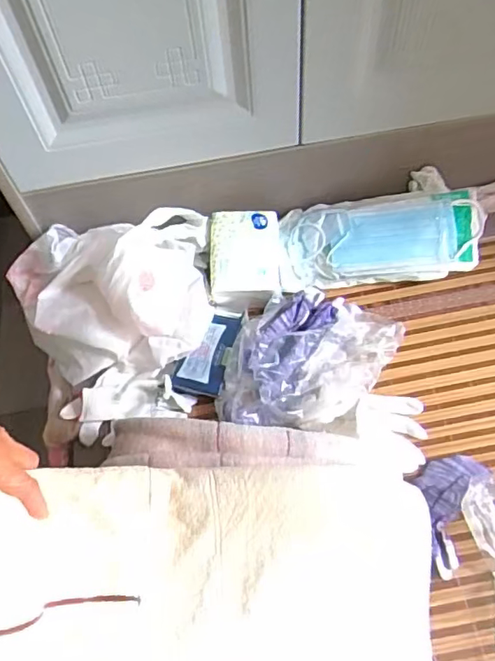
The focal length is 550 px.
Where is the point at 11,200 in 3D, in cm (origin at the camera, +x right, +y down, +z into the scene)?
(-31.7, -17.4, 74.2)

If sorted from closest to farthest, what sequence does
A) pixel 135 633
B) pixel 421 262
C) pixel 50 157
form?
pixel 135 633, pixel 50 157, pixel 421 262

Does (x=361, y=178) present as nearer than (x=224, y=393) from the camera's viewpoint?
No

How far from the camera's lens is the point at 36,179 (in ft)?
2.348

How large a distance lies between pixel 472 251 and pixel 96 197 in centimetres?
53.0

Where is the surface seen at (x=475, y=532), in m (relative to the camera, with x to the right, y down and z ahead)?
(0.257, 0.227, 0.622)

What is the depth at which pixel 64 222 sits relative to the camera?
2.550 feet

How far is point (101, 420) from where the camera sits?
2.357 ft

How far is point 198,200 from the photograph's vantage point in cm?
78.6

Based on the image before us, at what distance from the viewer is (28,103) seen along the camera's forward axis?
0.628m

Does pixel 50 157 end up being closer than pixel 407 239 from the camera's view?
Yes

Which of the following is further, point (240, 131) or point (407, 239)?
point (407, 239)

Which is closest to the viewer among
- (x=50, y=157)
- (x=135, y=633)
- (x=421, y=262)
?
(x=135, y=633)

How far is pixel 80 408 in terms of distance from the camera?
0.734 meters

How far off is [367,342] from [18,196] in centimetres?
50.0

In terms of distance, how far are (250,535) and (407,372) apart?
1.081ft

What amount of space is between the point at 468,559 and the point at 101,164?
650 millimetres

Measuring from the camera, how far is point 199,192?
0.776 metres

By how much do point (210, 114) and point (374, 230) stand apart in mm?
281

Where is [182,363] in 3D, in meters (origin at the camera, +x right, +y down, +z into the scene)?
(-0.085, 0.043, 0.722)

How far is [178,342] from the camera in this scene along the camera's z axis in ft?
2.346

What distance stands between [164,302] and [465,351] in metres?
0.408

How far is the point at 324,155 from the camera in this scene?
0.754 m
